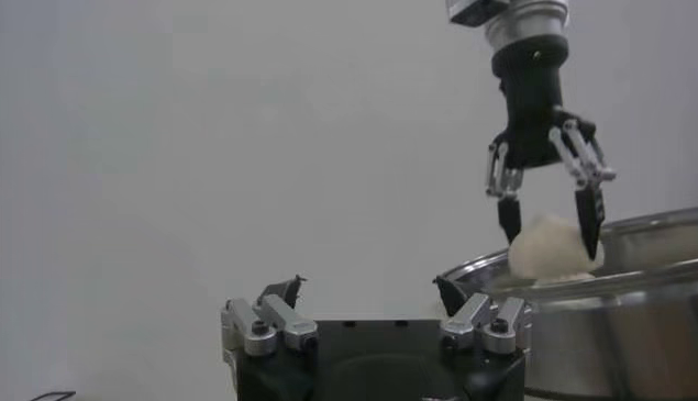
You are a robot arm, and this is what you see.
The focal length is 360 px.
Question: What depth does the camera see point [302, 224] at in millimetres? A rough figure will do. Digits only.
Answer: 625

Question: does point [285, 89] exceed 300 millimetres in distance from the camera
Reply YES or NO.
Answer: YES

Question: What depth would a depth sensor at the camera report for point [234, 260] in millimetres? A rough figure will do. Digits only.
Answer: 603

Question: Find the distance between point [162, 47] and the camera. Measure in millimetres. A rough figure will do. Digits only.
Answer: 608

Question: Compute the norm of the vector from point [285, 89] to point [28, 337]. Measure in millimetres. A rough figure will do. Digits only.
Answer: 563

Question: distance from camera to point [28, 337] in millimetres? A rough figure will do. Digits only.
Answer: 549

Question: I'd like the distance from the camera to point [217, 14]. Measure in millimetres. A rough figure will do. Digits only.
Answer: 629

